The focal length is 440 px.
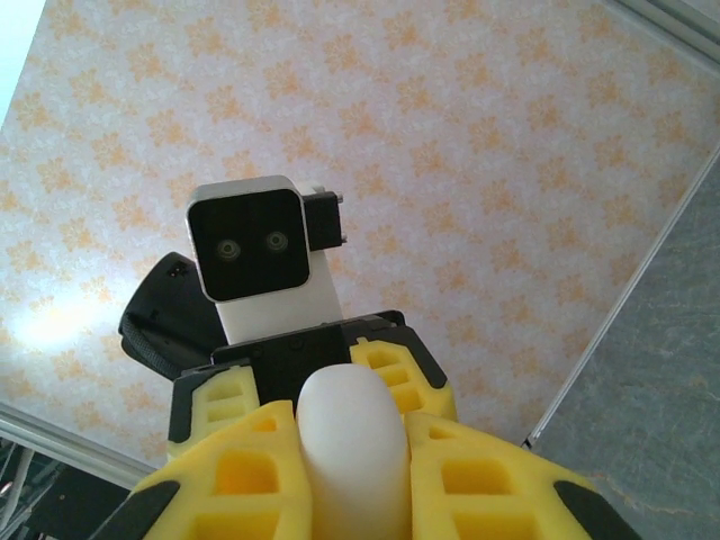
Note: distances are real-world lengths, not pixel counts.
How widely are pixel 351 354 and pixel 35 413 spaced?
848mm

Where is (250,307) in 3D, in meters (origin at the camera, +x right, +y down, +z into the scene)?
(-0.046, 0.017, 0.178)

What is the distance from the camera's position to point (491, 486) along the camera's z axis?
0.066 meters

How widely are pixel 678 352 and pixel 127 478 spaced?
85.2 centimetres

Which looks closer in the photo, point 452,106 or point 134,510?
point 134,510

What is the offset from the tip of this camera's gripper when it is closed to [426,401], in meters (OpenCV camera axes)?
(0.018, 0.005, 0.037)

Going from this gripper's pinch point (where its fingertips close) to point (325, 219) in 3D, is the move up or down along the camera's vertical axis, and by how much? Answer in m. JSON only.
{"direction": "up", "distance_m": 0.054}

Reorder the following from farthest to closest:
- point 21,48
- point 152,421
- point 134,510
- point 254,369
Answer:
point 152,421 → point 21,48 → point 254,369 → point 134,510

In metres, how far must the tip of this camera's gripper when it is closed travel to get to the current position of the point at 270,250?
0.092

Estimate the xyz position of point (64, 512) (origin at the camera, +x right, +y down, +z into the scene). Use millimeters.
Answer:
(-619, 508, 900)

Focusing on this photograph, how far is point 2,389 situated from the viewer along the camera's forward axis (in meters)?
0.741

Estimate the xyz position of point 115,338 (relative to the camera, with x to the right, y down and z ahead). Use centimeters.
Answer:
(-41.2, 11.9, 72.2)

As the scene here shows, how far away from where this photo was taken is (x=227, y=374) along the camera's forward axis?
150 mm

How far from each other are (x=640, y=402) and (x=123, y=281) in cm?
75.4

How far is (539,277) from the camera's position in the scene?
0.712m

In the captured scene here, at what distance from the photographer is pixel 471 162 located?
2.216ft

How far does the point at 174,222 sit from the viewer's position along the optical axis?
0.684m

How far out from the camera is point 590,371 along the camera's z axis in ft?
2.068

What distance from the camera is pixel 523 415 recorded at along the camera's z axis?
75.8 centimetres

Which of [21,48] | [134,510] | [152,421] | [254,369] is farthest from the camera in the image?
[152,421]

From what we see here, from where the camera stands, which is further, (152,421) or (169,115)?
(152,421)

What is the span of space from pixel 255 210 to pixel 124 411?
74.7 centimetres

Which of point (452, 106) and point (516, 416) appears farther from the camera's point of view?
point (516, 416)

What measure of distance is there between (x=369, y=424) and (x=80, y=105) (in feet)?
2.504

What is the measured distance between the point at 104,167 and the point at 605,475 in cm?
80.8

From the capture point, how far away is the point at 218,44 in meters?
0.635

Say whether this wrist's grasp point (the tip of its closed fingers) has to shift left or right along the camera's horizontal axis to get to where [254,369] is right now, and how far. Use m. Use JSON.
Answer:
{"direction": "left", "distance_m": 0.043}
